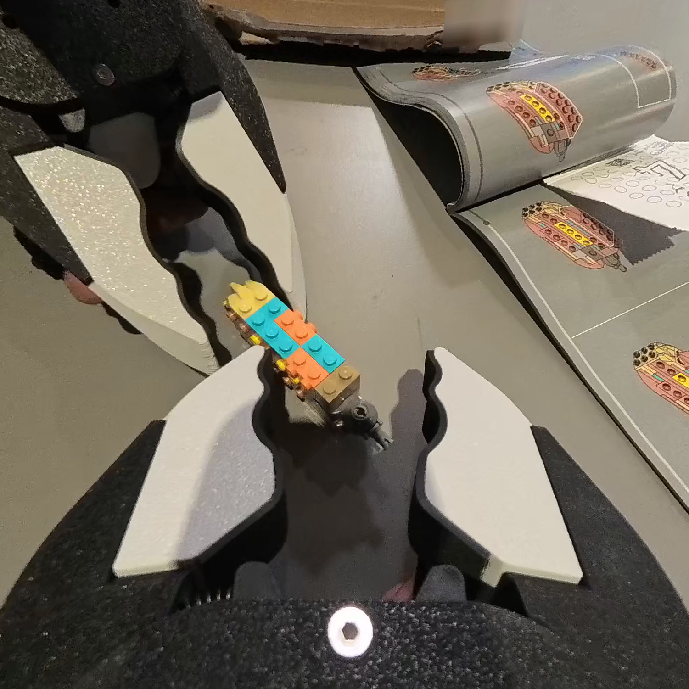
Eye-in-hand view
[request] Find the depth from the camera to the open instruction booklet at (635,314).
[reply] The depth is 7.3 inches.
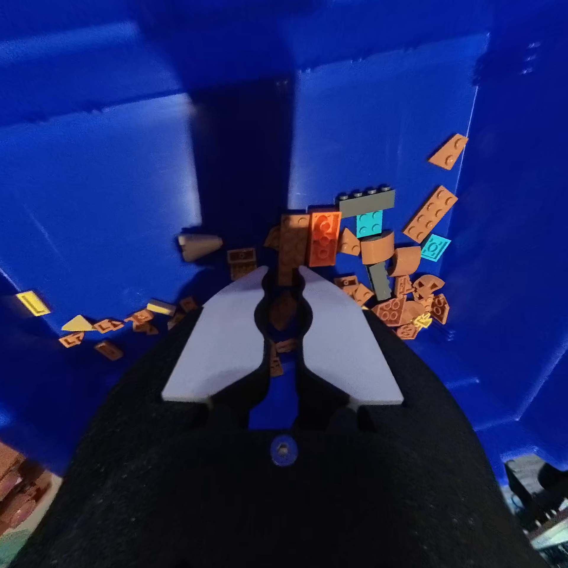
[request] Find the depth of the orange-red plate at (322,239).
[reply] The depth is 5.4 inches.
